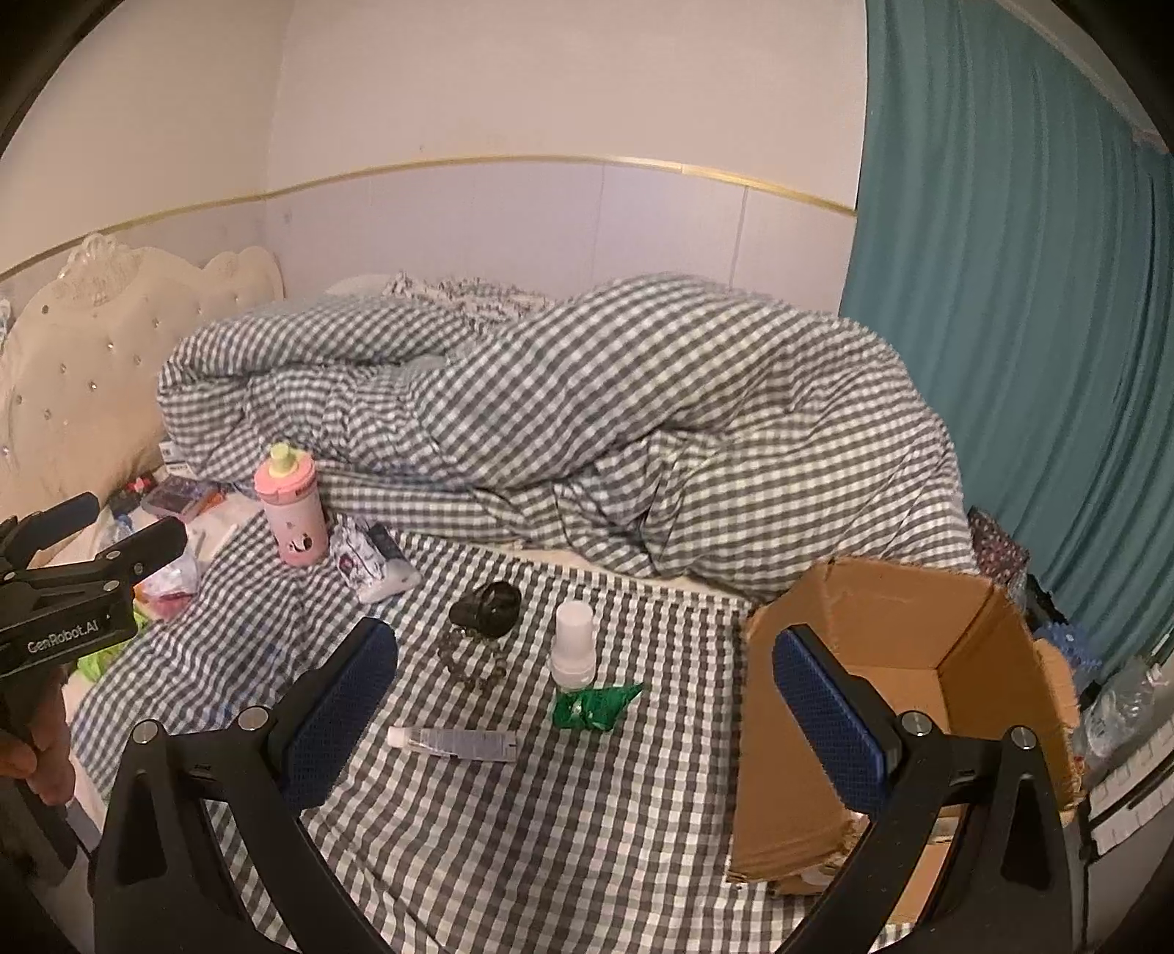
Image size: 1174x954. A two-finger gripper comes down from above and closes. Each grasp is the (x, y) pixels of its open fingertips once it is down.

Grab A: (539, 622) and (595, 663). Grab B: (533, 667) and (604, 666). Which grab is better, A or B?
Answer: A

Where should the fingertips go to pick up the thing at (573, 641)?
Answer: [[534, 638], [612, 647]]

